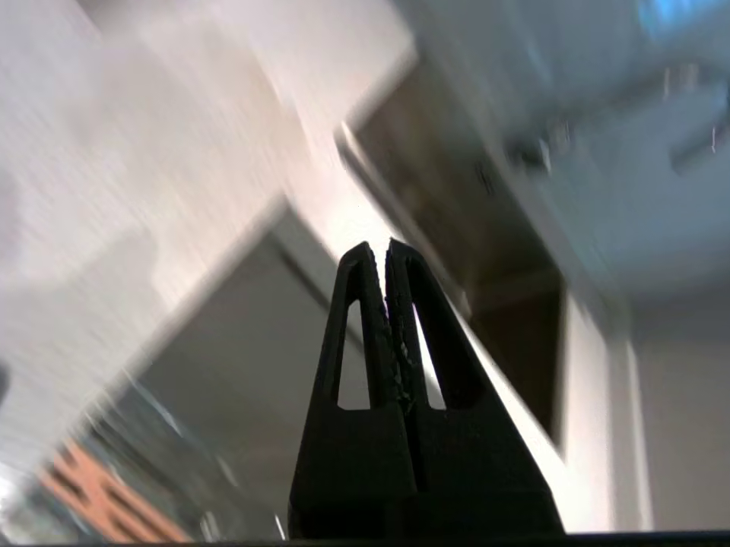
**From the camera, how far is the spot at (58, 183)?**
about 10.4 in

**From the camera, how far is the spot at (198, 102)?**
about 14.2 in

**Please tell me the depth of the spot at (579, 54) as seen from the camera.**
about 31.9 in

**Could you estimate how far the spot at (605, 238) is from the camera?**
about 39.1 in

